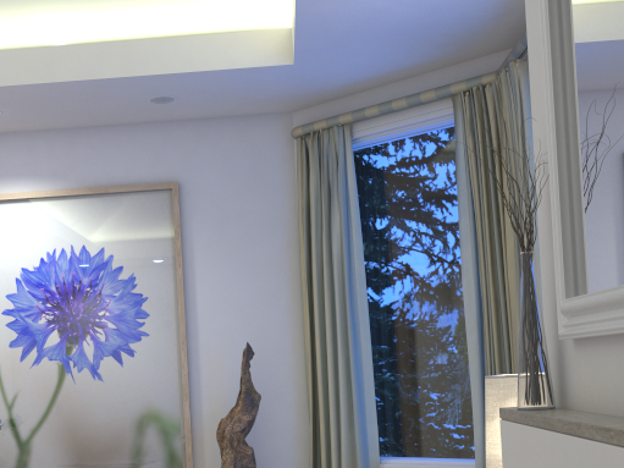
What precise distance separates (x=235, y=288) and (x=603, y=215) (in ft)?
11.0

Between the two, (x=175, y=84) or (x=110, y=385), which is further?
(x=110, y=385)

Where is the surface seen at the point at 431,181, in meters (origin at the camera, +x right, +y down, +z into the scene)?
(0.52, -0.22, 4.91)

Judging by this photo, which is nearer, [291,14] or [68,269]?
[291,14]

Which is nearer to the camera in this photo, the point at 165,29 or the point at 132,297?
the point at 165,29

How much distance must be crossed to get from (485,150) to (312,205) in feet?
3.04

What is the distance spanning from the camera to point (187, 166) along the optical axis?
5.35 meters

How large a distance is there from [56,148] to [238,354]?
1.37m

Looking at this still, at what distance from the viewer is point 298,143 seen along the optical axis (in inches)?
208

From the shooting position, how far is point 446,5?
399 cm

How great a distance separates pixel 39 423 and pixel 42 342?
0.40m

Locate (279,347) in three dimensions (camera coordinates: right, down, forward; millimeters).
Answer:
(-159, 550, 5246)

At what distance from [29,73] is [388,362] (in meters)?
2.04

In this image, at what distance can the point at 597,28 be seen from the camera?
206 centimetres

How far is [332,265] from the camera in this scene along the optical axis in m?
5.09

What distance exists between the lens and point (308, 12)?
394 cm

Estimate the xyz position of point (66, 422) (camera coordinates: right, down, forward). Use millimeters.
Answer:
(-1200, 917, 5163)

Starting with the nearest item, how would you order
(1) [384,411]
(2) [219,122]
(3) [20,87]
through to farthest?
(3) [20,87]
(1) [384,411]
(2) [219,122]

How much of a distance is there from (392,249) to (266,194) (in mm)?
715

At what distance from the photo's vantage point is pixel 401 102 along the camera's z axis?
15.9 feet

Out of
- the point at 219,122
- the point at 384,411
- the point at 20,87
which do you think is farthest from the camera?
the point at 219,122

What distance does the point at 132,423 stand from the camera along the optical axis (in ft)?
17.0

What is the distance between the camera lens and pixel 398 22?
13.6 feet
